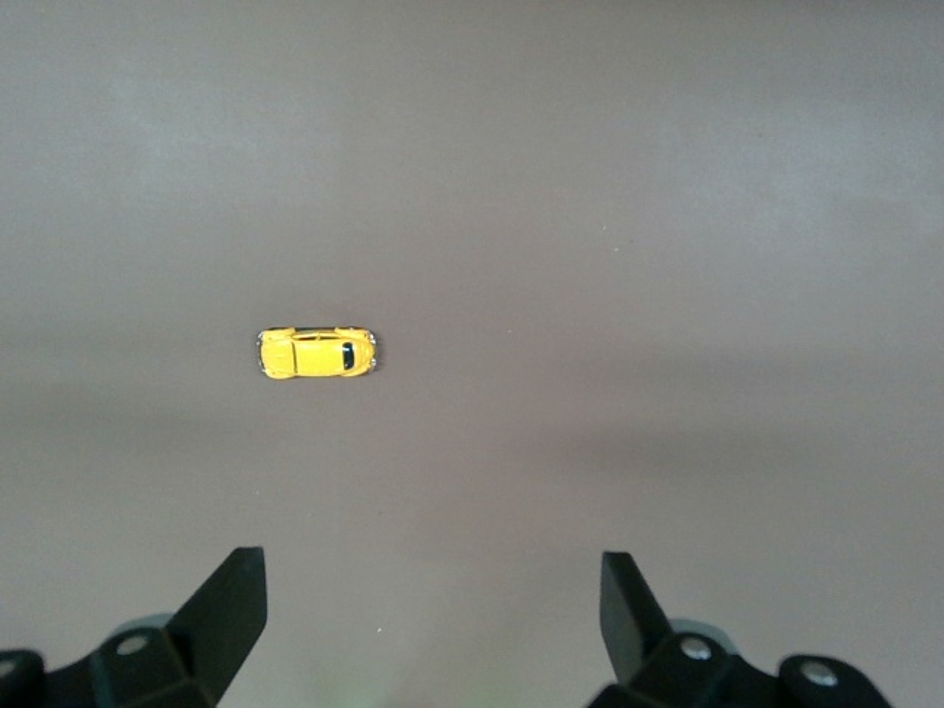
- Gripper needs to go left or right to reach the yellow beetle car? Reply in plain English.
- Left for the yellow beetle car.
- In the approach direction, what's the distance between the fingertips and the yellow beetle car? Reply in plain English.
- About 372mm.
